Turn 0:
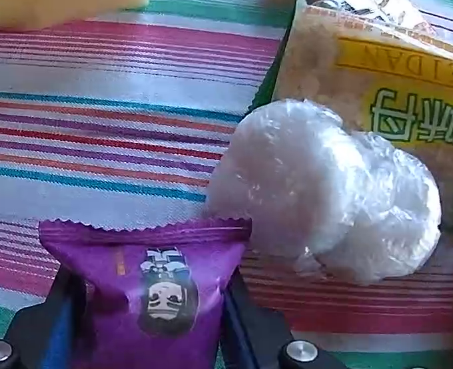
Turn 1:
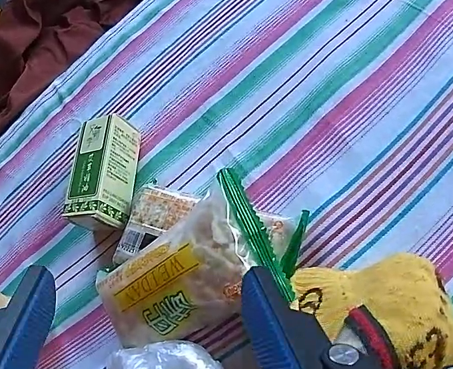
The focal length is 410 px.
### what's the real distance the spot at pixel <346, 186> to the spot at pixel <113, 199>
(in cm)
Roughly 13.6 cm.

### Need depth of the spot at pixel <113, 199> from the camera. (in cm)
Looks like 24.2 cm.

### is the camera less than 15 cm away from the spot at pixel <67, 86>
no

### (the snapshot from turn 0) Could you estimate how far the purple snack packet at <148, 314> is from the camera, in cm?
Looks like 9.0 cm.

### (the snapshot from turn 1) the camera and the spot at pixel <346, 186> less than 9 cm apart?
no

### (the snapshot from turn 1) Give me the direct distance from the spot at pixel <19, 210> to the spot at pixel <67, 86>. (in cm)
Roughly 12.1 cm.

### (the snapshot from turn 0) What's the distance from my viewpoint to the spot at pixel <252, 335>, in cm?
Somewhere near 9.0 cm.

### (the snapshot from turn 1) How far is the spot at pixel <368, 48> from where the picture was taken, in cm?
I'd estimate 23.0 cm.

